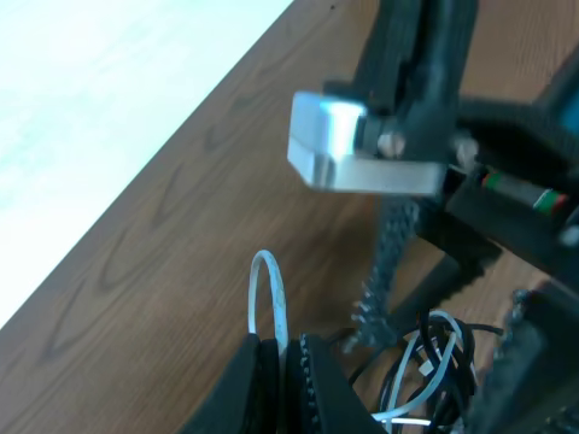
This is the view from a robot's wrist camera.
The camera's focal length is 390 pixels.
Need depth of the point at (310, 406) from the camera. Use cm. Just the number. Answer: 6.7
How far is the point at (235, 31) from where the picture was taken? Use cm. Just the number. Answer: 67.2
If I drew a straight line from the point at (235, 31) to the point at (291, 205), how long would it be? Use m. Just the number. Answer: 0.387
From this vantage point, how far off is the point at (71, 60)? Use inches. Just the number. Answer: 18.7
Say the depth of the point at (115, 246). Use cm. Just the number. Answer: 50.9
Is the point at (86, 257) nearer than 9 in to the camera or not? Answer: no
